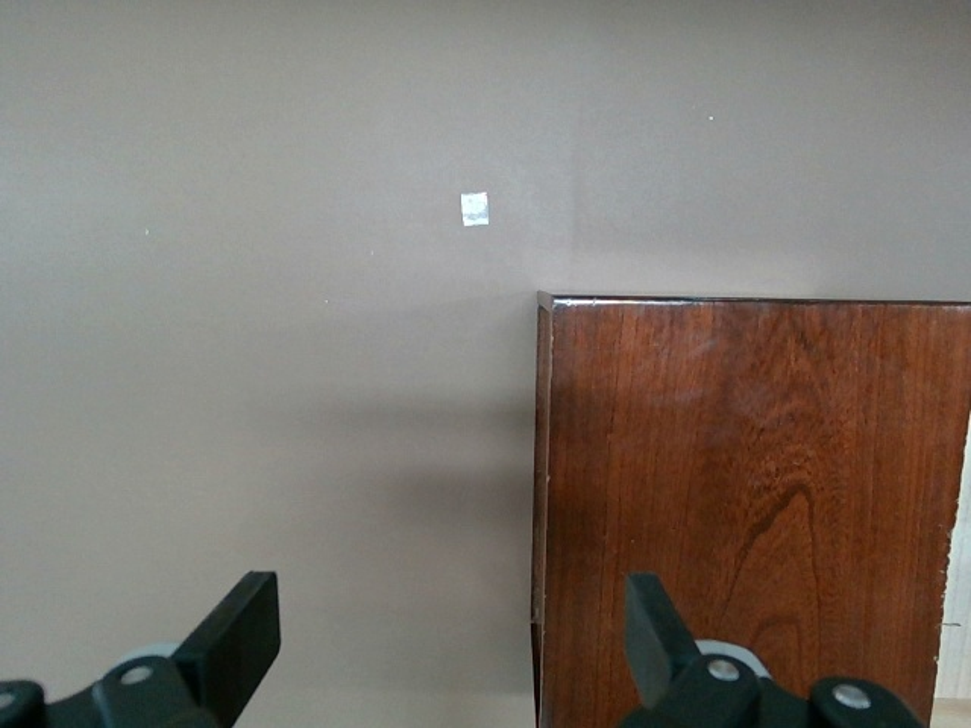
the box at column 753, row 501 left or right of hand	right
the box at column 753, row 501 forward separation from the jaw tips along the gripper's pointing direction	20 cm
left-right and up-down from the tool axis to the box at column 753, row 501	right 17 cm and down 4 cm
